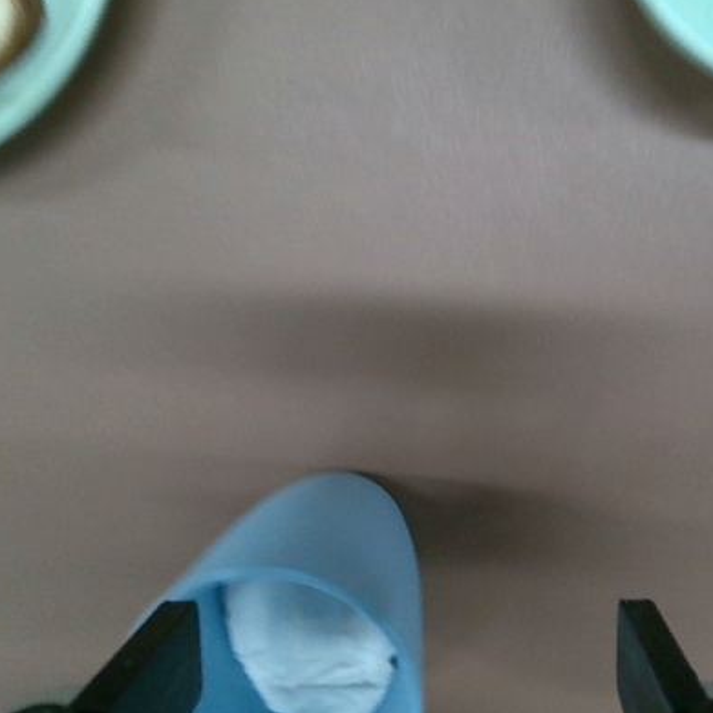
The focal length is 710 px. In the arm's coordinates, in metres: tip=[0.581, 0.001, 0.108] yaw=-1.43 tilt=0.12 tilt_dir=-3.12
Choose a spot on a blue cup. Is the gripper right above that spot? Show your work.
Blue cup: pixel (329, 532)
Going straight down, the gripper lands at: (432, 446)
Offset right in the picture ≈ -0.027 m
Offset up in the picture ≈ -0.001 m
Picture right, in the arm's axes = (cos(yaw), sin(yaw)) = (cos(-1.43), sin(-1.43)) = (0.140, -0.990)
Picture up, in the arm's axes = (-sin(yaw), cos(yaw)) = (0.990, 0.140)
Move = offset right · picture right + offset up · picture up = -0.027 · (0.140, -0.990) + (-0.001) · (0.990, 0.140) = (-0.005, 0.027) m
Goal = tip + move = (0.581, 0.001) + (-0.005, 0.027) = (0.576, 0.028) m
Distance to move = √((-0.005)² + 0.027²) = 0.027 m
Lined up (within 0.02 m)? 0.027 ≥ 0.02, so no
